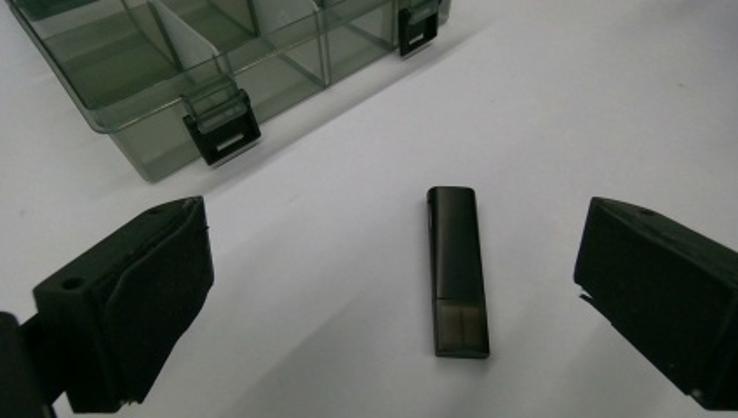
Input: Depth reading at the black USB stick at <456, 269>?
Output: Around 12.4 cm
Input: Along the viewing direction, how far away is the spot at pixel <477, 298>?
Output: Around 11.8 cm
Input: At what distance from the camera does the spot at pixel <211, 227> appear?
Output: Around 14.5 cm
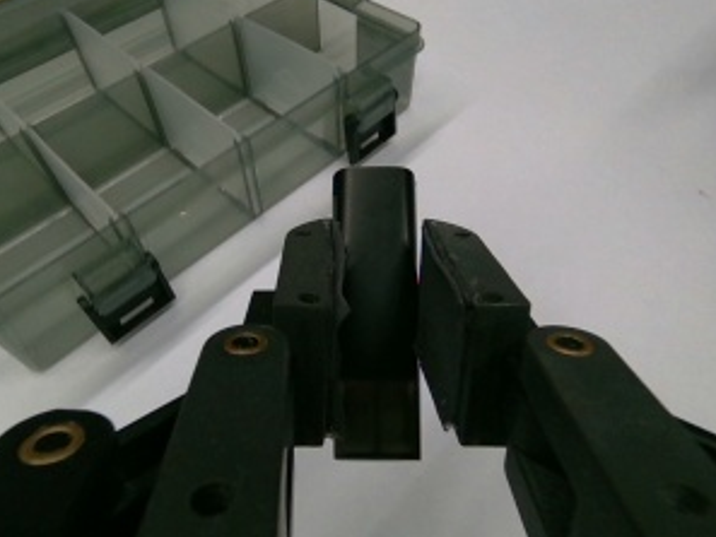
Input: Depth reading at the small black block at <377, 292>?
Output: Around 9.3 cm
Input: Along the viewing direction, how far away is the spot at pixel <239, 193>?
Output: Around 18.9 cm
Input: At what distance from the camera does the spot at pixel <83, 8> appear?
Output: Around 23.0 cm
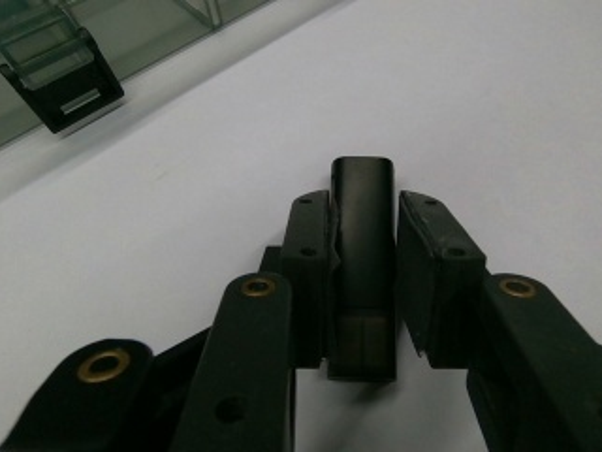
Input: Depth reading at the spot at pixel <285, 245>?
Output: Around 8.0 cm
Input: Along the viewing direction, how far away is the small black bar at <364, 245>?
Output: Around 9.3 cm
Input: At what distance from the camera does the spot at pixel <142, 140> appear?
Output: Around 13.9 cm
